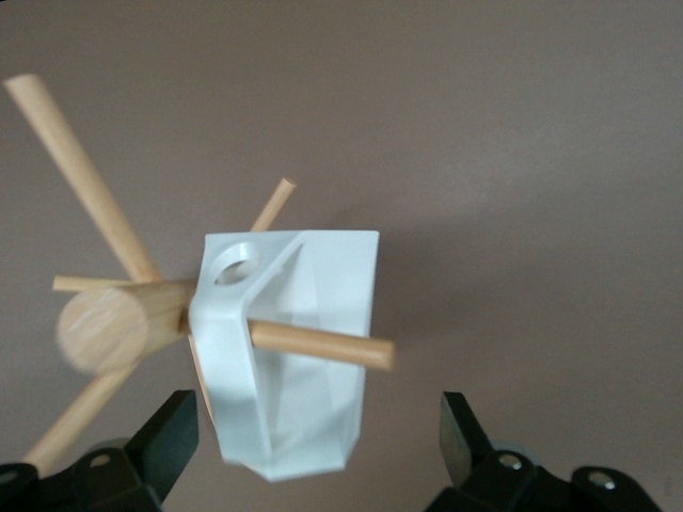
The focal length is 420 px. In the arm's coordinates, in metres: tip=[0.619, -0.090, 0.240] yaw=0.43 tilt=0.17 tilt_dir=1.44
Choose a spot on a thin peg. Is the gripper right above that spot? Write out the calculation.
Thin peg: at (320, 344)
Going straight down, the gripper lands at: (318, 412)
Error right in the image ≈ 0.000 m
Error up in the image ≈ 0.033 m
Image right, in the arm's axes = (cos(yaw), sin(yaw)) = (cos(0.43), sin(0.43)) = (0.909, 0.417)
Image up, in the arm's axes = (-sin(yaw), cos(yaw)) = (-0.417, 0.909)
Move = error right × image right + error up × image up = 0.000 × (0.909, 0.417) + 0.033 × (-0.417, 0.909) = (-0.014, 0.030) m
New position = tip + move = (0.619, -0.090) + (-0.014, 0.030) = (0.605, -0.060) m
Length of the move = √((-0.014)² + 0.030²) = 0.033 m
Lined up (within 0.02 m)? 0.033 ≥ 0.02, so no
